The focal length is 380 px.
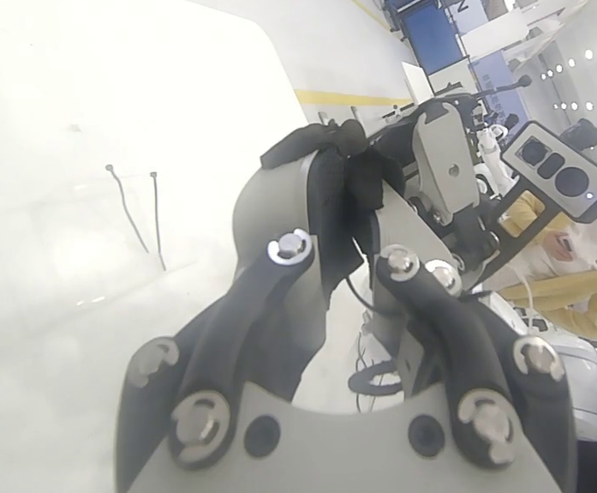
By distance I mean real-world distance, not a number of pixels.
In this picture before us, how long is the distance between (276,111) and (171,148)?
0.890ft

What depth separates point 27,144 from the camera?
1.092 feet

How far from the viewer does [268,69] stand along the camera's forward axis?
684mm

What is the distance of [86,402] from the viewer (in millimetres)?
332

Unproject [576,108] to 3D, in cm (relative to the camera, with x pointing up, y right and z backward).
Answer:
(315.2, 648.0, -754.1)

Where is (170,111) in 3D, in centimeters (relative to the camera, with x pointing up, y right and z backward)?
(16.7, -15.1, -46.4)

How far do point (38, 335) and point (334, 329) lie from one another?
0.39 meters

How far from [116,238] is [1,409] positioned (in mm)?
136

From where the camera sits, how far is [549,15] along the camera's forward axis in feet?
22.10

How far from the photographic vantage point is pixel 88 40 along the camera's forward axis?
1.303ft

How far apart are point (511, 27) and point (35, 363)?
348.24 inches

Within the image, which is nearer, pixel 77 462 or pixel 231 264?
pixel 77 462

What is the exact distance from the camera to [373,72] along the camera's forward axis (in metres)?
3.88

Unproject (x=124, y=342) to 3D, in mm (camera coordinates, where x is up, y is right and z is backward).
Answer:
(-71, -137, -364)

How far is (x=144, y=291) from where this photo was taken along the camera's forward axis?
0.39 m

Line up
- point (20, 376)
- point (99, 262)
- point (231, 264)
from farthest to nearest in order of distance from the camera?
point (231, 264) → point (99, 262) → point (20, 376)

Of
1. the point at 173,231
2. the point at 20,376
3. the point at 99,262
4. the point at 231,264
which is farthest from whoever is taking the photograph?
the point at 231,264

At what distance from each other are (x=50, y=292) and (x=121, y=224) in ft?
0.26

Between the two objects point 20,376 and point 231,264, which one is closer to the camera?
point 20,376

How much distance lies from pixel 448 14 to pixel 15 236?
6.65 metres

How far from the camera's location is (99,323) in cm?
35.1

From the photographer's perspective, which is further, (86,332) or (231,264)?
(231,264)

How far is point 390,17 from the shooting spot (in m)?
5.40
